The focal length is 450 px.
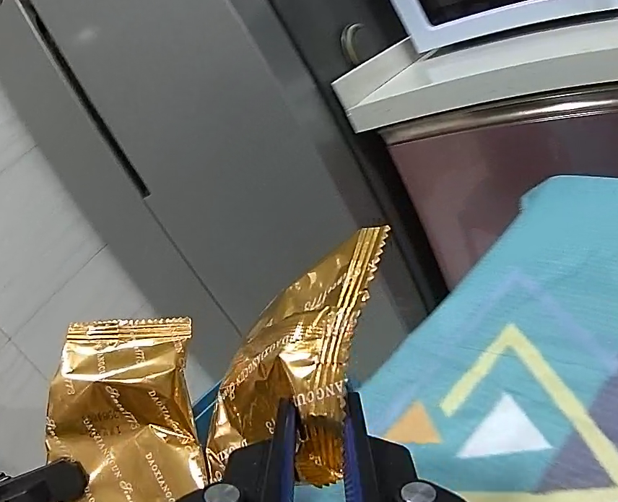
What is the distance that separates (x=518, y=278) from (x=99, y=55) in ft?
2.622

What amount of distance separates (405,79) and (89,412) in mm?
636

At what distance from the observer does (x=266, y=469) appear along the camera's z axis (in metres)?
0.086

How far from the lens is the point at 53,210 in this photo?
3.950ft

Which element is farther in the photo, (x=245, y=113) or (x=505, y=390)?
(x=245, y=113)

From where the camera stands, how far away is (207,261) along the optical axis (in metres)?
0.991

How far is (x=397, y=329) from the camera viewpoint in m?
0.764

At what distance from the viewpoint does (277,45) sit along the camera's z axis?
572mm

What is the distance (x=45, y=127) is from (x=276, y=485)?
50.03 inches

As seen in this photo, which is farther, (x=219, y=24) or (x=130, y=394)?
(x=219, y=24)

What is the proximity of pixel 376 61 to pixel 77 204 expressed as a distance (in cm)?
101.0

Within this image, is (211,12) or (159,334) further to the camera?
(211,12)

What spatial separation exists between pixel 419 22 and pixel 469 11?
0.094m

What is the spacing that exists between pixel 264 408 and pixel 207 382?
5.029ft

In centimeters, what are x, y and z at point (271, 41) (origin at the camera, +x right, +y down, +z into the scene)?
(-5.1, -29.1, 56.4)

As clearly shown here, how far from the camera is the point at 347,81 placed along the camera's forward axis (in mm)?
634

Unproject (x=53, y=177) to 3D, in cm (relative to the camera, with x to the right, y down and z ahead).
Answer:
(-78.8, -24.8, 119.9)

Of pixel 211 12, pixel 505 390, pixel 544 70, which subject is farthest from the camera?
pixel 211 12

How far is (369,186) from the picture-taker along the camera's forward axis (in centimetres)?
69.0

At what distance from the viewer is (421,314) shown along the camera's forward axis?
783 millimetres

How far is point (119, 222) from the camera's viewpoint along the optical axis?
113.8cm

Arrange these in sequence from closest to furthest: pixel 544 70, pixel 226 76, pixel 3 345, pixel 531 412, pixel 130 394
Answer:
pixel 130 394 < pixel 531 412 < pixel 544 70 < pixel 226 76 < pixel 3 345

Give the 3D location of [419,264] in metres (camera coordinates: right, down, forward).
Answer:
(0.197, 0.021, 0.780)
